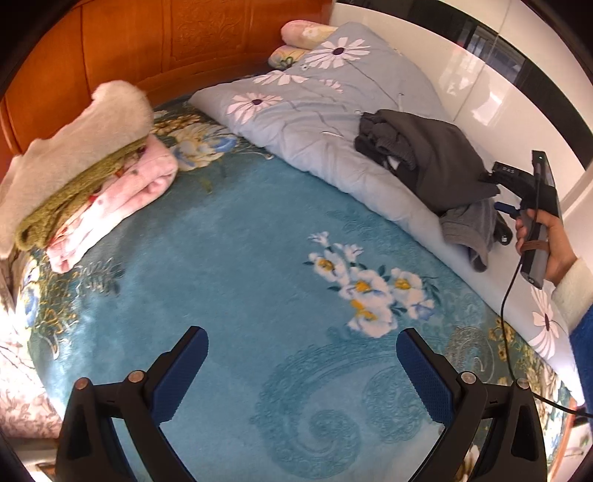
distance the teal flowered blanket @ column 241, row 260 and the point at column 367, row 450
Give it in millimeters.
316 mm
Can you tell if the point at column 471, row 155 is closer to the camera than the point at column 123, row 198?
nope
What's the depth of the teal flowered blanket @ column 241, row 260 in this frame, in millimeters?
318 mm
